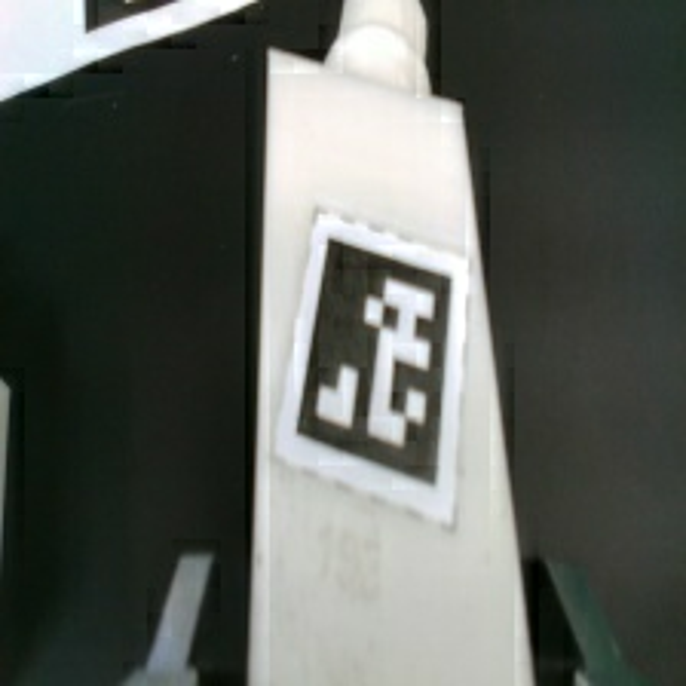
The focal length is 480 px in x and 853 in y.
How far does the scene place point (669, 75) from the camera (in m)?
0.202

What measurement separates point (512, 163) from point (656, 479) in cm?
8.1

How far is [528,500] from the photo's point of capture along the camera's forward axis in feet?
0.507

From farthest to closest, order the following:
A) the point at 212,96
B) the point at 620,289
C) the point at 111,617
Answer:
the point at 212,96, the point at 620,289, the point at 111,617

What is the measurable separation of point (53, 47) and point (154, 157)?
0.207 feet

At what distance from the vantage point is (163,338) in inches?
6.84

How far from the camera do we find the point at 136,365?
0.562ft

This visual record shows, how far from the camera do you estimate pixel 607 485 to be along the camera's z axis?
6.13 inches

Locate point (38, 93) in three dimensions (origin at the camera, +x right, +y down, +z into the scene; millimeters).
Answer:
(-133, -59, 207)

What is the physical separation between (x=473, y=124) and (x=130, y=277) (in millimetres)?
138

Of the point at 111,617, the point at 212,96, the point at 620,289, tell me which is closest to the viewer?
the point at 111,617

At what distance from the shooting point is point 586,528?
15.2cm

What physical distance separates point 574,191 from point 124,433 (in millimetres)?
172

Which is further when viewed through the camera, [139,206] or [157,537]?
[139,206]

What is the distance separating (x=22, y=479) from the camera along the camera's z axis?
0.160 m

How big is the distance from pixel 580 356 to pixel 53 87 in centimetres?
22.0

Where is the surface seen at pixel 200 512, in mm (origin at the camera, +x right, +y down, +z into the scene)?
(-47, 32, 156)

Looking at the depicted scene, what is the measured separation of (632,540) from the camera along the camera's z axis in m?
0.150

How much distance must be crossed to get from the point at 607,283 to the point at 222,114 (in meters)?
0.155

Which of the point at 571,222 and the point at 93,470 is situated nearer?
the point at 93,470

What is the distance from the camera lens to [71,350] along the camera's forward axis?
0.569 ft

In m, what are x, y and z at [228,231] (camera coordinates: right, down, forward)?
(-0.046, -0.023, 0.186)

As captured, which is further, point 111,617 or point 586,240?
point 586,240
